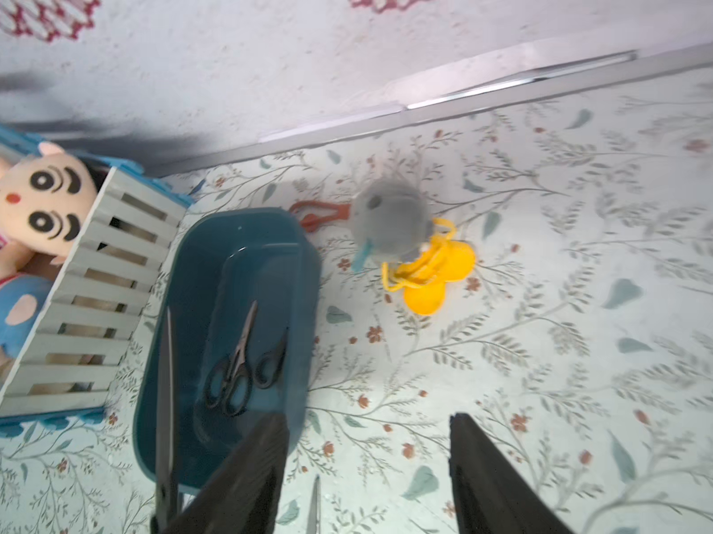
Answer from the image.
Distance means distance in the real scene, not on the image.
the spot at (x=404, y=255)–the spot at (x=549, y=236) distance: 0.14 meters.
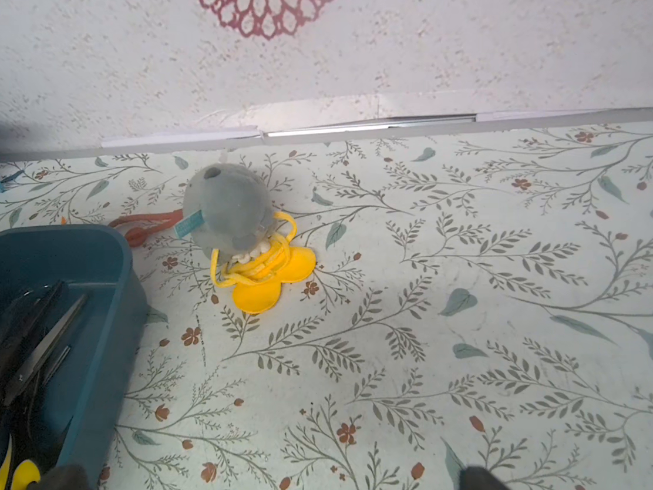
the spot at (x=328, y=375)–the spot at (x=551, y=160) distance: 0.30 meters.
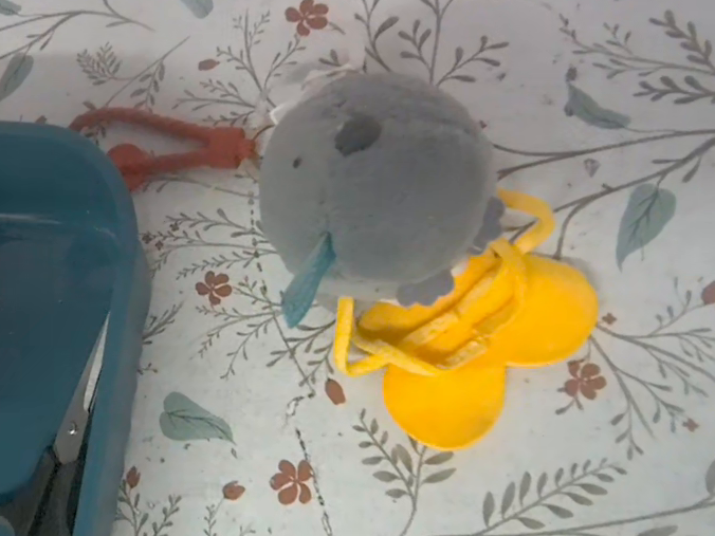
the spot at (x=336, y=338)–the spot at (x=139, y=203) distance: 0.11 meters.
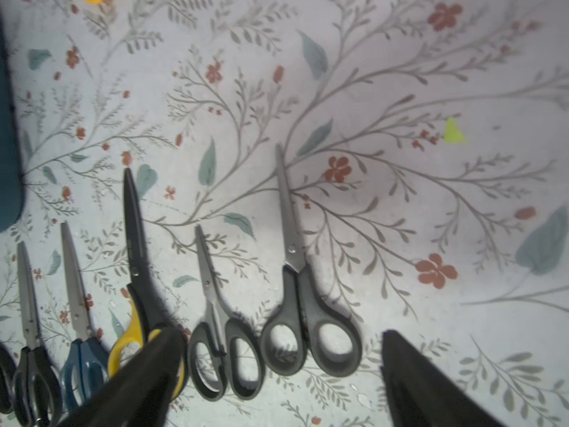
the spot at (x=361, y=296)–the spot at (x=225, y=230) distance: 0.10 meters.
